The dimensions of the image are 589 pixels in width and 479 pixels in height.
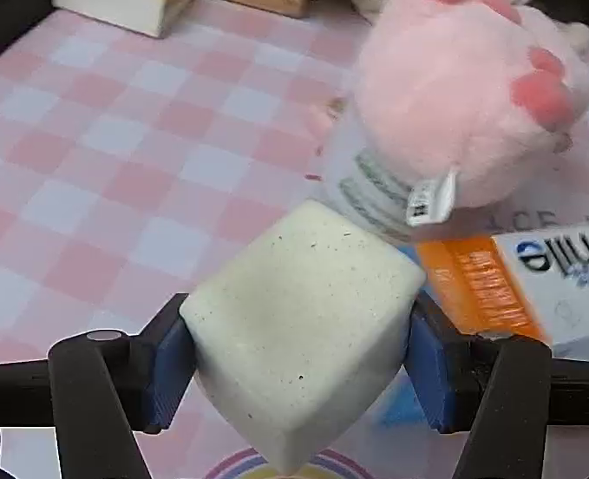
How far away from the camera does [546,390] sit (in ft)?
0.281

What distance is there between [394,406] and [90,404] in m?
0.160

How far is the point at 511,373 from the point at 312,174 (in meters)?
0.228

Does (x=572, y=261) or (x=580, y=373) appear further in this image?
(x=572, y=261)

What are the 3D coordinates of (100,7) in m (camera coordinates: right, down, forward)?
(-0.119, -0.138, 0.364)

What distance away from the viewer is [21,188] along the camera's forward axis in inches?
10.80

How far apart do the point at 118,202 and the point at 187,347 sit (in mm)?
162

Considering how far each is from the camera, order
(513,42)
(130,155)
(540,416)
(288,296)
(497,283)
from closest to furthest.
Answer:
(540,416), (288,296), (513,42), (497,283), (130,155)

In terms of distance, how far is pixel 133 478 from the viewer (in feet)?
0.224

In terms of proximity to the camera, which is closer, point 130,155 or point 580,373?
point 580,373

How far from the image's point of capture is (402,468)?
22.1 centimetres

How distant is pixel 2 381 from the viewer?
0.307 feet

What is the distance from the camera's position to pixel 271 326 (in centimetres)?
13.4

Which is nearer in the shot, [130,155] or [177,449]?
[177,449]

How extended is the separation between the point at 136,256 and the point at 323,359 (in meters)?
0.153

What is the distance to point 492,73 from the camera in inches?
7.88

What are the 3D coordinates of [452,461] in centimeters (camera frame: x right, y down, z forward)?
(5.7, 8.3, 22.4)

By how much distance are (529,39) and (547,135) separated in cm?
4.4

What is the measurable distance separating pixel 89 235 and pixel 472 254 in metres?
0.156

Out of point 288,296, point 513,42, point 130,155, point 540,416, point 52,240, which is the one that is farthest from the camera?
point 130,155

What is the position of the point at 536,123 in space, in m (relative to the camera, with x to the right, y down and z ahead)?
(0.078, -0.036, 0.195)

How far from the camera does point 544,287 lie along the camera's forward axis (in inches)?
9.13

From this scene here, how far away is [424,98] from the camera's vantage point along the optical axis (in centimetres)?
21.1
